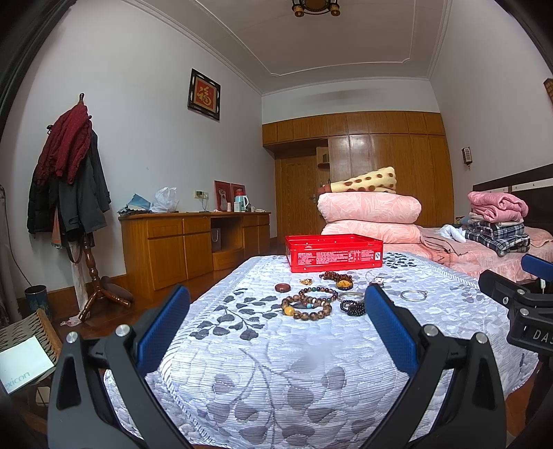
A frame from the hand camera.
Input: distance from camera to the spot at <253, 53>?
Output: Roughly 268cm.
Input: Depth comparison between the spot at <352, 388> and the quilted cover @ <277, 363>: which is farther?
Output: The quilted cover @ <277, 363>.
Input: Straight-line distance, the spot at <353, 376> to the quilted cover @ <277, 363>?
Output: Roughly 7cm.
Input: What is the distance between the camera and the spot at <425, 226>?
Output: Roughly 304cm.
